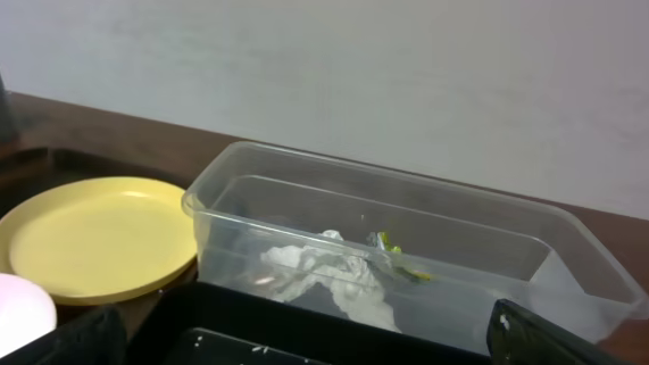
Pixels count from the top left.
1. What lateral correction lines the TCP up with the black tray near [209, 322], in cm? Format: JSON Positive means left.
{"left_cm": 6.9}
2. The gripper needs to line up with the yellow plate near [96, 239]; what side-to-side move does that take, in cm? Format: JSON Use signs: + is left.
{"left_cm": 19.7}
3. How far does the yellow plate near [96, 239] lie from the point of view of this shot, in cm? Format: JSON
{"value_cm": 35.3}
